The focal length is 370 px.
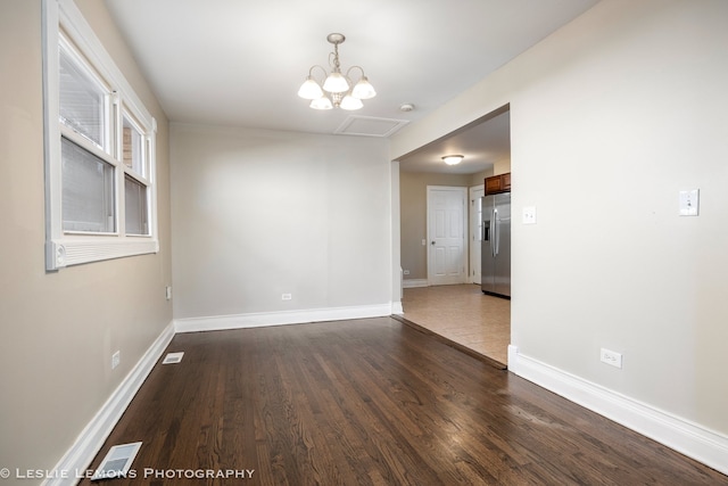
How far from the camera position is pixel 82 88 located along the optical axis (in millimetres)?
2078

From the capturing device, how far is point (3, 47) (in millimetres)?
1234

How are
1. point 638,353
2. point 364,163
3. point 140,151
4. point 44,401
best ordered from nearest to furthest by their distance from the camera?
1. point 44,401
2. point 638,353
3. point 140,151
4. point 364,163

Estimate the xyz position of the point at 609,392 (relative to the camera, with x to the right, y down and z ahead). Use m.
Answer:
(1.52, 0.92, 2.26)

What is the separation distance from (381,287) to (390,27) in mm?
3511

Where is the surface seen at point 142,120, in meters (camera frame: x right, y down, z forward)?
(-1.90, -1.05, 3.13)

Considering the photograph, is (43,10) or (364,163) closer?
(43,10)

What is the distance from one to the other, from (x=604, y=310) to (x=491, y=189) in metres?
4.96

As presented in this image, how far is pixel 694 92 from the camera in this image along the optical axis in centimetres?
184

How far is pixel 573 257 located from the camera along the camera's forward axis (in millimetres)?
2498

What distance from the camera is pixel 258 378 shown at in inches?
115

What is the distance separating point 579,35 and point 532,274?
1.67 m

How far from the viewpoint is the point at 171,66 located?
3.00m

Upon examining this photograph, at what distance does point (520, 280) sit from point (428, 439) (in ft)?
5.03

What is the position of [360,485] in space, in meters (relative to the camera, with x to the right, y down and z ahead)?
(-0.02, 1.10, 1.65)

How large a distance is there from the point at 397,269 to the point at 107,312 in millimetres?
3756

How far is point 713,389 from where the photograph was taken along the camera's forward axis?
1772mm

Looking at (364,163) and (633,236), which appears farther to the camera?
(364,163)

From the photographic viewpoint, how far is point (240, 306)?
4.66m

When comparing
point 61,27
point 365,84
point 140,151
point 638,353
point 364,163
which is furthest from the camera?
point 364,163

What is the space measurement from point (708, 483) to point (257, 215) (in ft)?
14.7

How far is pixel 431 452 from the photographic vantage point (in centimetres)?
190

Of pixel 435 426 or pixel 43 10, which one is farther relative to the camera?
pixel 435 426
